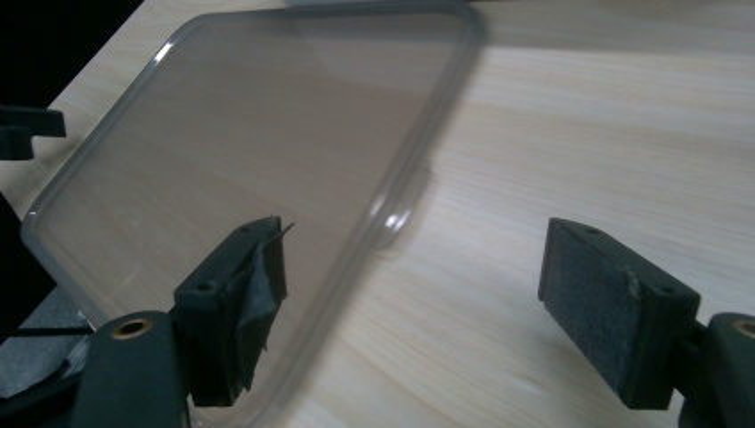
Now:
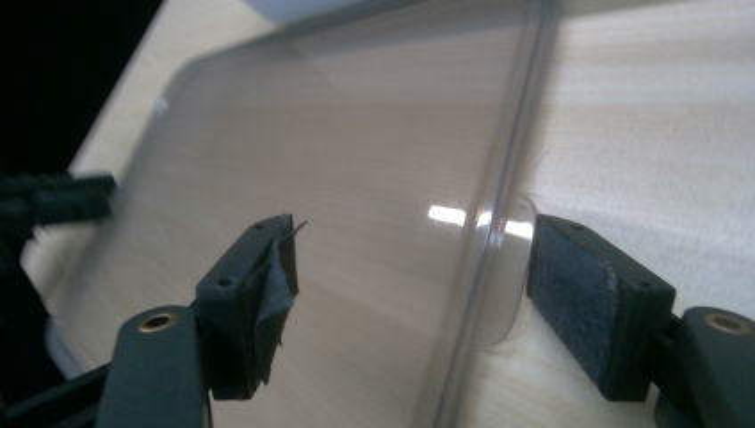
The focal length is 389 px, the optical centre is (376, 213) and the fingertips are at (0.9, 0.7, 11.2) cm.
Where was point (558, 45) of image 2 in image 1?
[478, 62]
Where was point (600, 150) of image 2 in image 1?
[497, 136]
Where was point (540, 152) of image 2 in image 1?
[450, 131]
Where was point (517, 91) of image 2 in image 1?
[444, 89]
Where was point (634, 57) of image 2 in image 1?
[527, 80]
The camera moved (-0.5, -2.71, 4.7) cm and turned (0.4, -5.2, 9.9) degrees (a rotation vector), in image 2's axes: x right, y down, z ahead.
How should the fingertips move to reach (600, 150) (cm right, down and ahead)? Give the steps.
Match in image 1: (497, 136)
Lens distortion: small
Without the rotation = (497, 136) rotated by (-0.4, 5.2, -9.9) degrees = (521, 113)
Shift in x = 521 − 600 = -79 px
Pixels from centre = 521 − 376 = 145 px
Depth = (focal length × move right − pixels from centre × move ahead) / shift = (389 × (-0.5) − 145 × 4.7) / (-79) = (-194.5 − 681.5) / (-79) = -876 / (-79) = 11.1 cm
Right of the camera = (x − centre x) × depth / focal length = (600 − 376) × 11.1 / 389 = 6.4 cm
Down from the camera = (y − centre y) × depth / focal length = (150 − 213) × 11.1 / 389 = -1.8 cm
Offset = (right, down, depth) − fingertips = (6.4, -1.8, 11.1) − (0.9, 0.7, 11.2) = (5.5, -2.5, -0.1) cm
Is that point where the fingertips would close? no
